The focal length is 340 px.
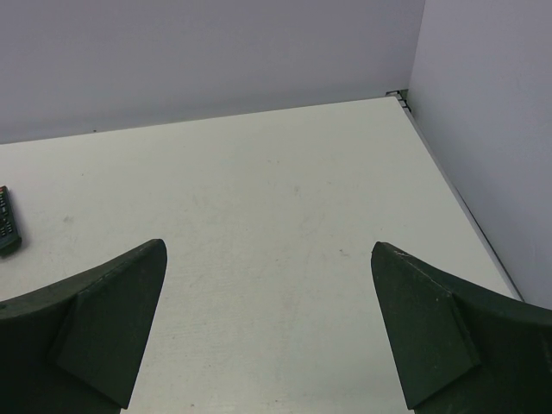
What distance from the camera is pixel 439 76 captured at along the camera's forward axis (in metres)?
0.576

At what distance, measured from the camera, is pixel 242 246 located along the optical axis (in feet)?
1.573

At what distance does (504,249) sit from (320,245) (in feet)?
0.790

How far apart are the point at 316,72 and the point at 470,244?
0.441m

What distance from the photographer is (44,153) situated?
69.3 centimetres

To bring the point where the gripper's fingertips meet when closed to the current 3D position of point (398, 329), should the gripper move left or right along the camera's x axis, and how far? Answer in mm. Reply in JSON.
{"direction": "right", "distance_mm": 46}

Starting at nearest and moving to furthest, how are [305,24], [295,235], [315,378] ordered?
[315,378]
[295,235]
[305,24]

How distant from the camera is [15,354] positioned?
0.062 metres

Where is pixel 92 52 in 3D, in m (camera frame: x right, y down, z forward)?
(-0.343, -0.290, 0.635)

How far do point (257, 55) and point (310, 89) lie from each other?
13.3 centimetres

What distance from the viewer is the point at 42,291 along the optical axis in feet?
0.289

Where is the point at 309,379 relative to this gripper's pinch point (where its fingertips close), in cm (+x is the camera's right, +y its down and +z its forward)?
(3.9, 16.3, 20.3)

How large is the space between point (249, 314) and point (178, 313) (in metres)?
0.090

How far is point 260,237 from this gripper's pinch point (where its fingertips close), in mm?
339

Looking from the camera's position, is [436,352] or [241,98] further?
[241,98]

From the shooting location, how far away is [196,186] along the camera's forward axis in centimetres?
57.5

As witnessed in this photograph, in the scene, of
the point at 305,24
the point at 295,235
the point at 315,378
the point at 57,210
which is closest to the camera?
the point at 315,378

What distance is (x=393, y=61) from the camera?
0.682 meters

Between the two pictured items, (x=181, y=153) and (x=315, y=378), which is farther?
(x=181, y=153)

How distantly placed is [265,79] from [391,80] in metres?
0.266

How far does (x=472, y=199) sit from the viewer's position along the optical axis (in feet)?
1.657

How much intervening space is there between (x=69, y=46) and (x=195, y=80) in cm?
23.3

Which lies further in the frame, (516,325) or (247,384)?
(247,384)

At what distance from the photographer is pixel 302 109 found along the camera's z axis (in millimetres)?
701

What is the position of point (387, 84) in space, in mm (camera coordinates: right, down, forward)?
(241, -258, 716)

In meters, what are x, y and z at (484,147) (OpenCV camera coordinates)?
(0.292, -0.080, 0.467)

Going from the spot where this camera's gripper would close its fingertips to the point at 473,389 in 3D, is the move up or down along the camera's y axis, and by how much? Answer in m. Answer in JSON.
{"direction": "down", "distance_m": 0.022}
